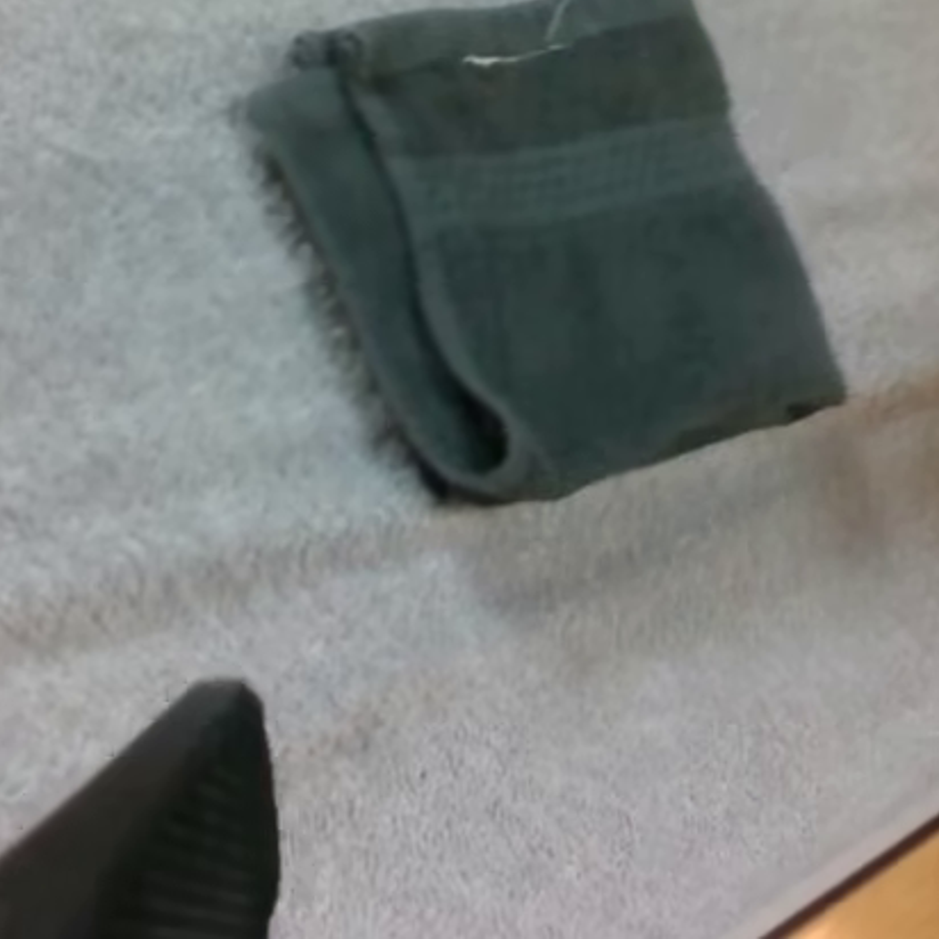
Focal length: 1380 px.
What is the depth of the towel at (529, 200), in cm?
41.0
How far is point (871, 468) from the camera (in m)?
0.46
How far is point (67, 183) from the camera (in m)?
0.33
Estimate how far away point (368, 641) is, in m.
0.34
